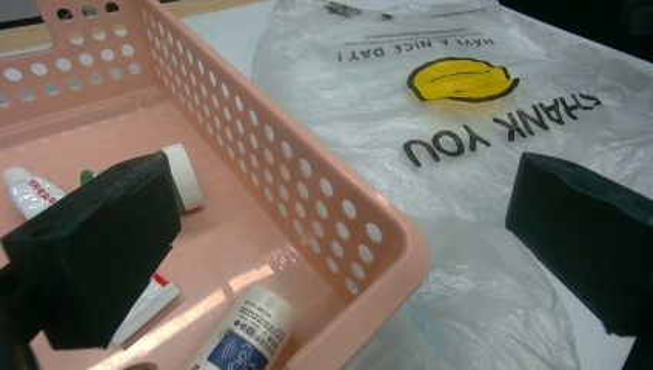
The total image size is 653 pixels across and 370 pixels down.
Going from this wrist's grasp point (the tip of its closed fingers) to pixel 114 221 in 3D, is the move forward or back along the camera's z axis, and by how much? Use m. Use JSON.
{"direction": "back", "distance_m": 0.046}

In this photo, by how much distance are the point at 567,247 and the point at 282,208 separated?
0.148 m

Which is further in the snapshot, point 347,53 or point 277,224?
point 347,53

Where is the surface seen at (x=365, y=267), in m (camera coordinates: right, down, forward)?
(0.018, 0.037, 0.153)

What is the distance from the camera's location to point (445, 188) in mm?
253

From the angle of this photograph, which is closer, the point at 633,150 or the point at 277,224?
the point at 277,224

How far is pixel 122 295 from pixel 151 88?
27.4 centimetres

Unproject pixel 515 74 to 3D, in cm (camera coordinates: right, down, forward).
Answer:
(21.3, -12.5, 37.6)

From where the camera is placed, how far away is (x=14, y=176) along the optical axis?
19.6 cm

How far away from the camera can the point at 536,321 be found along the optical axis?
191mm

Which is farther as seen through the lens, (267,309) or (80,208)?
(267,309)

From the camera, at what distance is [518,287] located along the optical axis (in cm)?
20.4

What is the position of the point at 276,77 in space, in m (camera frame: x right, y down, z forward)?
(-0.049, -0.105, 0.326)

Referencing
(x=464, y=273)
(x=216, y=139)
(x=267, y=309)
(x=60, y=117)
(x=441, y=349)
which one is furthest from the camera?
(x=60, y=117)

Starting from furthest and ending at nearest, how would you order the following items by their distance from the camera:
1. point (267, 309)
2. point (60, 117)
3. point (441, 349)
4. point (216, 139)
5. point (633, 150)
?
1. point (633, 150)
2. point (60, 117)
3. point (216, 139)
4. point (441, 349)
5. point (267, 309)

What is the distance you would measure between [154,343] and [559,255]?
17.4 cm

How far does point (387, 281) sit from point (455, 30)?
0.434 metres

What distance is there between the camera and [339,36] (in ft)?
1.287

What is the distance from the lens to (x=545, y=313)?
0.637 feet

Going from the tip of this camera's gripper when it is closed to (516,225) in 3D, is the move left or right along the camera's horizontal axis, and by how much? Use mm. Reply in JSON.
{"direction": "right", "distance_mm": 41}

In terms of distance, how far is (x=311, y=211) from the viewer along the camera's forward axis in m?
0.171

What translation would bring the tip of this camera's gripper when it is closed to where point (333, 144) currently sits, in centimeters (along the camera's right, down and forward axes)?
(0.1, -2.9, 16.7)

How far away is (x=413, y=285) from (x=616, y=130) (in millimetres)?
344

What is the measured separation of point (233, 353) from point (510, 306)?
0.159 m

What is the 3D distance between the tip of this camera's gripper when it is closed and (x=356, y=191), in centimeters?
3.1

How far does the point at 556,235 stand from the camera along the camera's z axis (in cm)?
7.0

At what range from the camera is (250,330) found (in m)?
0.140
